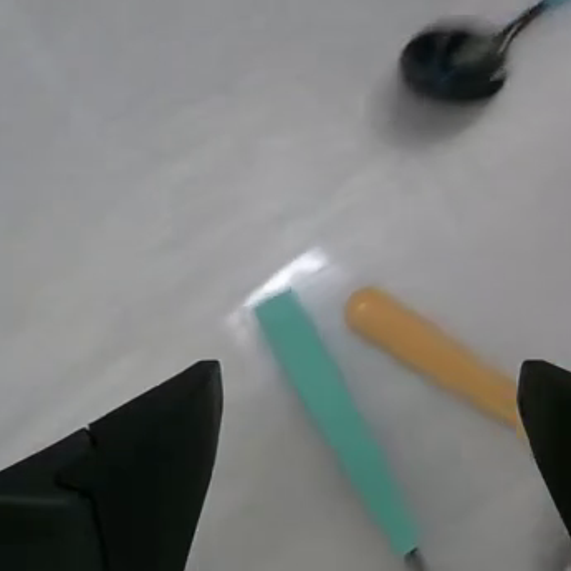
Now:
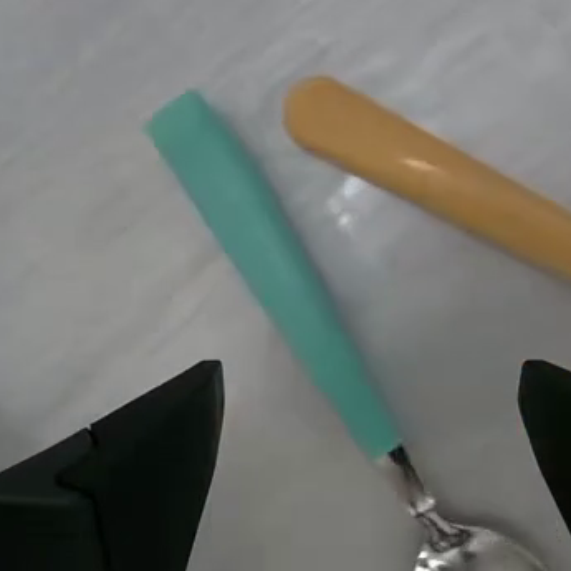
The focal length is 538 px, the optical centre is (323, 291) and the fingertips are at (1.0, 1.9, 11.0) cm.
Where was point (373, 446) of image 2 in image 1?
[397, 544]
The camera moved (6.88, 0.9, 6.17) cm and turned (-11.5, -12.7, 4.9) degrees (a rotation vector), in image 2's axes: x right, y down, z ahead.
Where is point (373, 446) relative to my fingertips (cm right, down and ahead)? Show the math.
Match in image 1: (397, 544)
Lens distortion: small
Without the rotation = (397, 544) rotated by (11.5, 12.7, -4.9) degrees = (532, 420)
Disparity in x = 532 - 373 = 159 px
Pixels from centre = 532 - 323 = 209 px
Depth = (focal length * move right - pixels from centre * move ahead) / disparity = (538 * 6.88 - 209 * 6.17) / 159 = (3701.44 - 1289.53) / 159 = 2411.91 / 159 = 15.2 cm
Right of the camera = (x - centre x) * depth / focal length = (373 - 323) * 15.2 / 538 = 1.4 cm
Down from the camera = (y - centre y) * depth / focal length = (446 - 291) * 15.2 / 538 = 4.4 cm
From the fingertips = (right, down, depth) - fingertips = (1.4, 4.4, 15.2) - (1.0, 1.9, 11.0) = (0.4, 2.5, 4.2) cm
Would closing now pinch that exact spot? no
